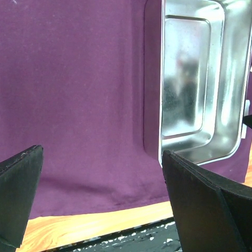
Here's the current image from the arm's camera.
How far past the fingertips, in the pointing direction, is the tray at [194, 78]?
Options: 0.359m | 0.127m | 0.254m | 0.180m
0.180m
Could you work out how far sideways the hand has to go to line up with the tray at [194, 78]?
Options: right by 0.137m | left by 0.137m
right by 0.137m
